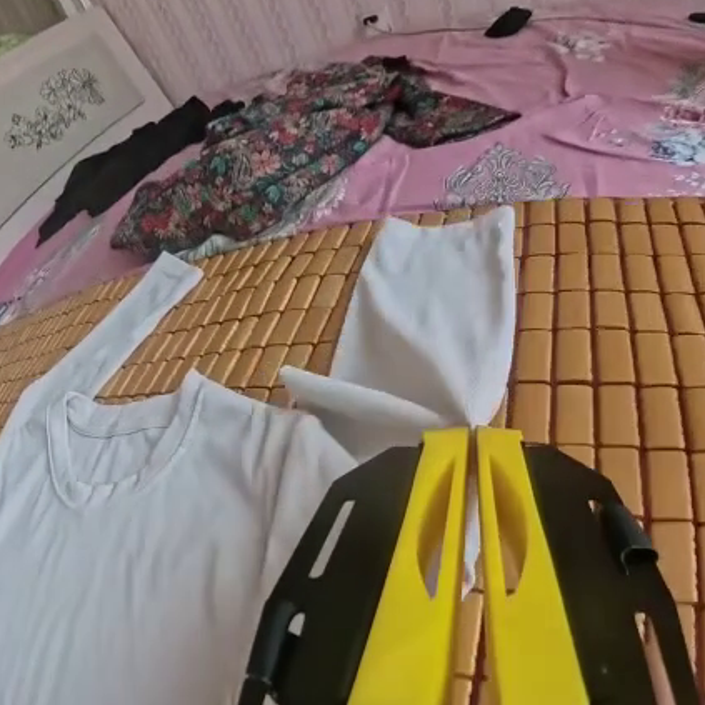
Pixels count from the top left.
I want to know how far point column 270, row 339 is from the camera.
Approx. 358 mm.
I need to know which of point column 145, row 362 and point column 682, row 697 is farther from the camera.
Point column 145, row 362.
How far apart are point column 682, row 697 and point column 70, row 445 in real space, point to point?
Approx. 469 mm.
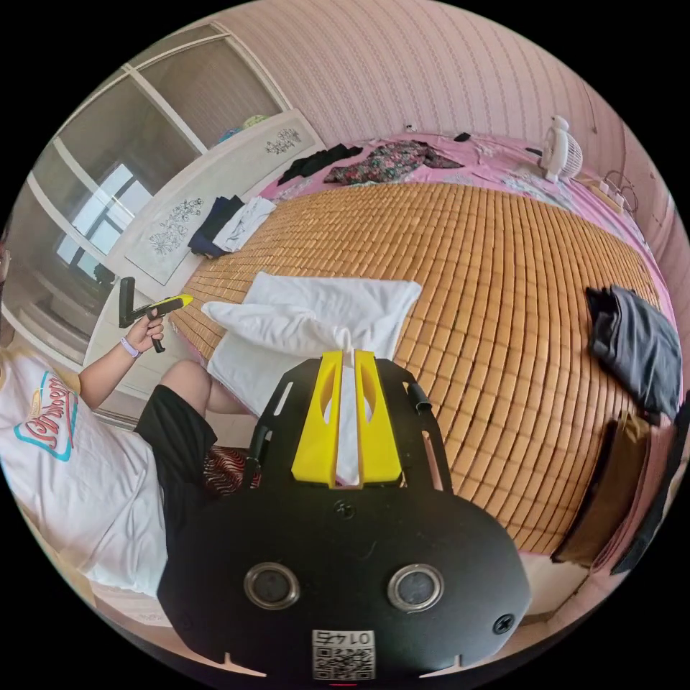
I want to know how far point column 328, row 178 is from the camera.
Approx. 712 mm.
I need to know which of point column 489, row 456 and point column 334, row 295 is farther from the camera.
Point column 334, row 295.
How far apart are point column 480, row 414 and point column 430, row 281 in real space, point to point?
Approx. 237 mm.
